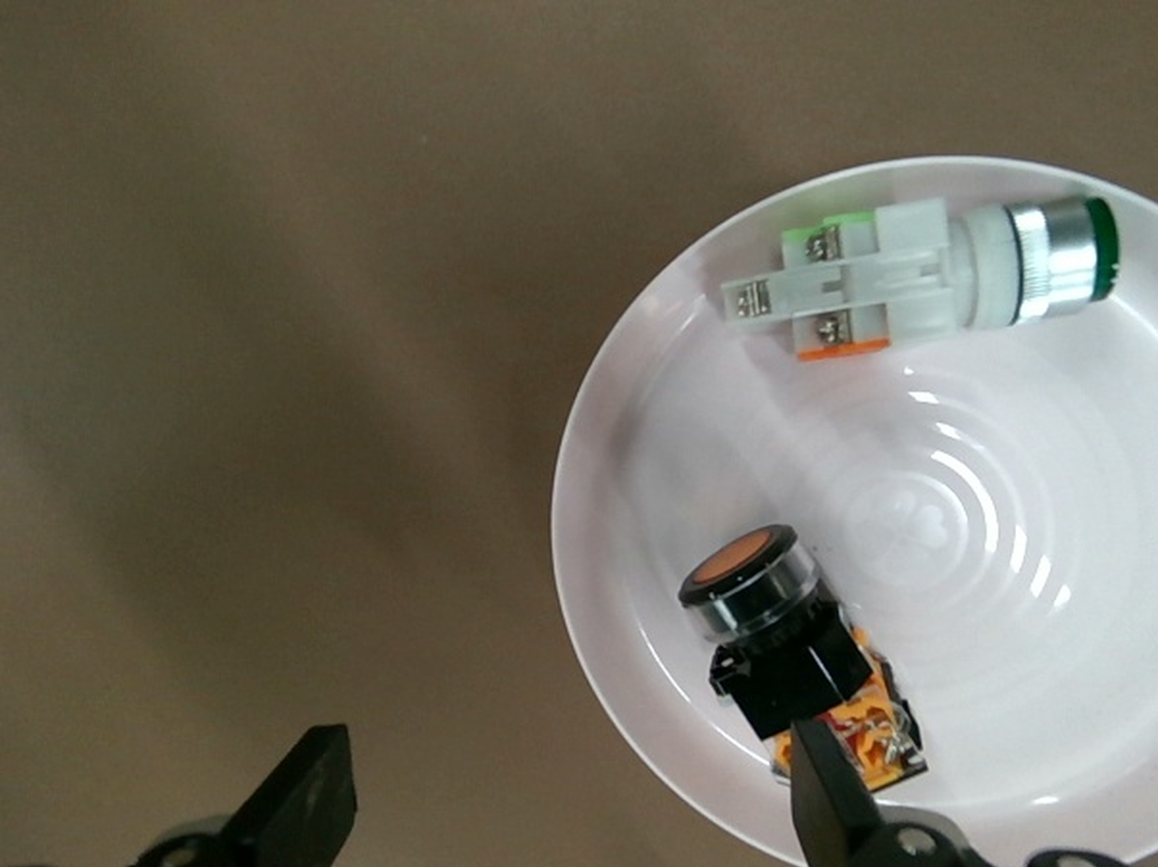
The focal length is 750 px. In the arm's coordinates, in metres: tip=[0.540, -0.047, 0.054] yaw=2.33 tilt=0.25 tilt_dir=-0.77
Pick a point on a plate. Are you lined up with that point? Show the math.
Plate: pixel (616, 637)
Spot straight below the gripper: (623, 653)
Offset right in the image ≈ -0.002 m
Offset up in the image ≈ 0.004 m
Image right, in the arm's axes = (cos(yaw), sin(yaw)) = (cos(2.33), sin(2.33)) = (-0.688, 0.725)
Image up, in the arm's axes = (-sin(yaw), cos(yaw)) = (-0.725, -0.688)
Move = offset right · image right + offset up · image up = -0.002 · (-0.688, 0.725) + 0.004 · (-0.725, -0.688) = (-0.002, -0.004) m
New position = tip + move = (0.540, -0.047) + (-0.002, -0.004) = (0.538, -0.051) m
Distance to move = √((-0.002)² + (-0.004)²) = 0.004 m
Lined up (within 0.02 m)? 0.004 < 0.02, so yes
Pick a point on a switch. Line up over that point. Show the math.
Switch: pixel (793, 656)
Spot straight below the gripper: (623, 653)
Offset right in the image ≈ 0.048 m
Offset up in the image ≈ 0.010 m
Image right, in the arm's axes = (cos(yaw), sin(yaw)) = (cos(2.33), sin(2.33)) = (-0.688, 0.725)
Image up, in the arm's axes = (-sin(yaw), cos(yaw)) = (-0.725, -0.688)
Move = offset right · image right + offset up · image up = 0.048 · (-0.688, 0.725) + 0.010 · (-0.725, -0.688) = (-0.040, 0.028) m
New position = tip + move = (0.540, -0.047) + (-0.040, 0.028) = (0.500, -0.019) m
Distance to move = √((-0.040)² + 0.028²) = 0.049 m
Lined up already (within 0.02 m)? 0.049 ≥ 0.02, so no
